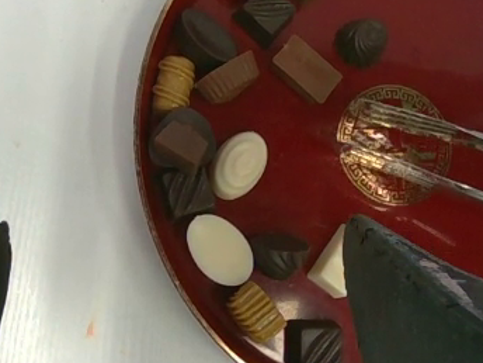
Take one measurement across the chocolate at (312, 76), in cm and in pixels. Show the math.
Real size ≈ 3.5 cm
Edge pixels: (281, 49), (330, 92)
Apparent size = sqrt((330 - 281)^2 + (92 - 49)^2) = 65 px
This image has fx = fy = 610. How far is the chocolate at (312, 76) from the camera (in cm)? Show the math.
Depth = focal length * real size / apparent size = 610 * 3.5 / 65 = 32.8 cm
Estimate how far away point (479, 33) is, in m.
0.368
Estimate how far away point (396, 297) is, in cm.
11.1
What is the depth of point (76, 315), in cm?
31.0
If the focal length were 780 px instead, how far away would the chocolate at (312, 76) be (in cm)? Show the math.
Depth = focal length * real size / apparent size = 780 * 3.5 / 65 = 42.0 cm
